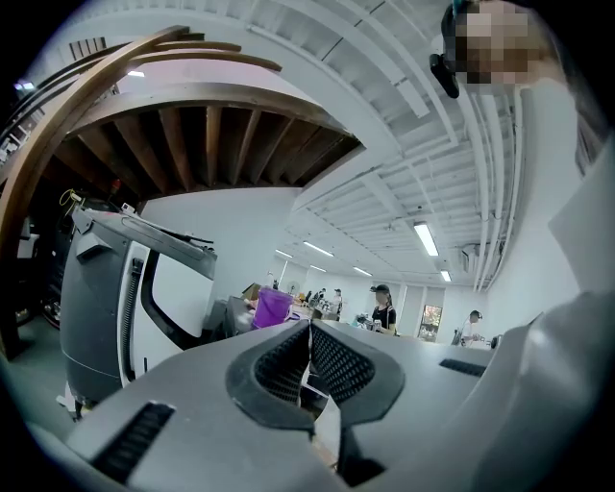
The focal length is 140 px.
Prompt: How far does the surface at [334, 157] sit from the bucket seen at [271, 308]?
Response: around 1.75 m

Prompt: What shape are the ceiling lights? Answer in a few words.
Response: Long, thin rectangles

Prompt: Who's farther from the camera here, the surface at [334, 157] or the surface at [425, 211]?
Response: the surface at [425, 211]

Prompt: Please report the distance between the lens and the bucket seen at [271, 308].
Response: around 0.57 m

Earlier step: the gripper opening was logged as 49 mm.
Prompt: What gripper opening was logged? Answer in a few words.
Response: 49 mm

Prompt: I need to know which is nearer the camera, the surface at [258, 129] or the surface at [350, 231].
Response: the surface at [258, 129]

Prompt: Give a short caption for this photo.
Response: Fisheye gripper view of a busy workspace

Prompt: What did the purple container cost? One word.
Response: Unknown

